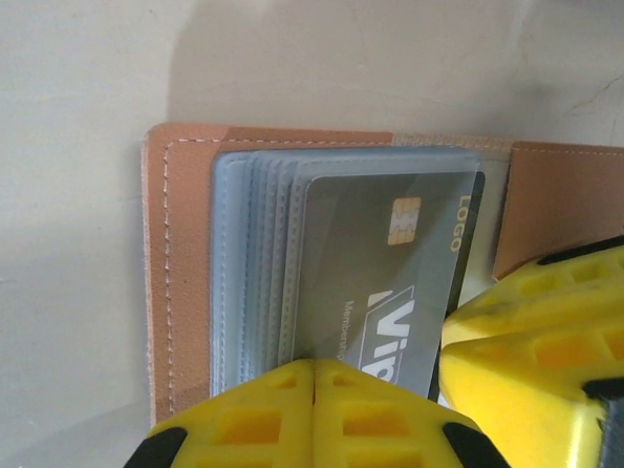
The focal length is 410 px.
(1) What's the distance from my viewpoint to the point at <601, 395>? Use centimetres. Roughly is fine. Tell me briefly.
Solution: The camera sees the point at <601, 395> at a depth of 7 cm.
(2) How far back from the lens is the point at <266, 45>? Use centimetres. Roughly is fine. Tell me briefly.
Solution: The estimated depth of the point at <266, 45> from the camera is 8 cm.
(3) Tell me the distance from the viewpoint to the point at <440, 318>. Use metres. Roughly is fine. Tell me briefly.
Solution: Along the camera's viewing axis, the point at <440, 318> is 0.12 m out.
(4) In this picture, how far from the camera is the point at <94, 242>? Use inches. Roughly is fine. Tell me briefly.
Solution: The distance between the lens and the point at <94, 242> is 3 in.
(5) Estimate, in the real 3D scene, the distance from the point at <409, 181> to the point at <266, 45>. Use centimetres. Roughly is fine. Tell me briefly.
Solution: The real-world distance between the point at <409, 181> and the point at <266, 45> is approximately 4 cm.
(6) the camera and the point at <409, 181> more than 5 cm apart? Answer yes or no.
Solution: yes
